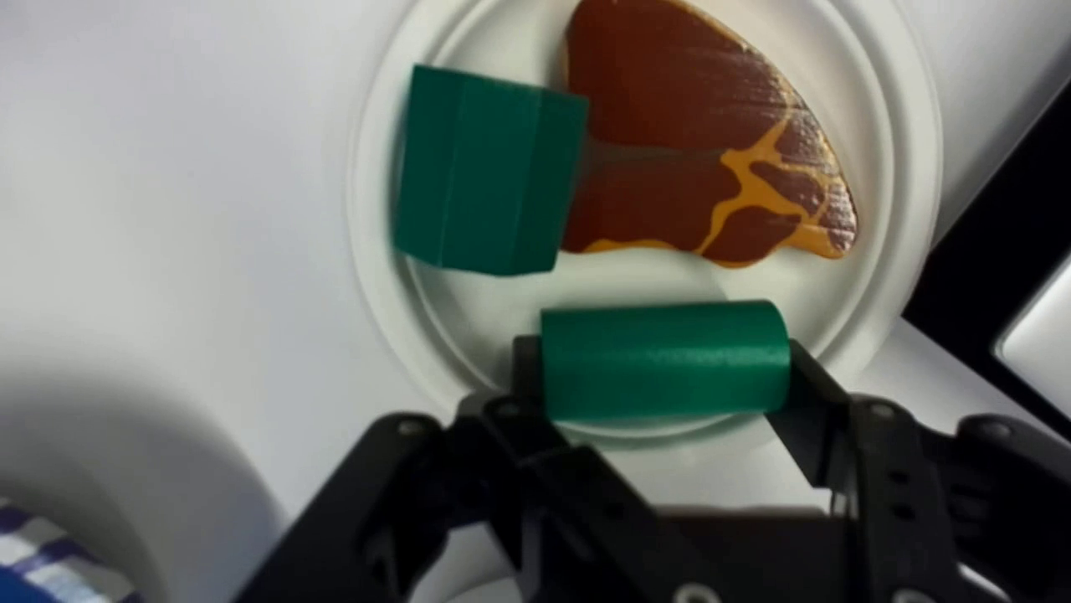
A horizontal scan of the image sees the faceted green block at pixel 492,128 before the brown toy steak. At which edge, right or left, does the scan finish?
Right
Suppose someone mistakenly exchanged the positions of the faceted green block at pixel 492,128 and the brown toy steak. Would the faceted green block at pixel 492,128 end up on the right or left of the brown toy steak from this camera's view?
Right
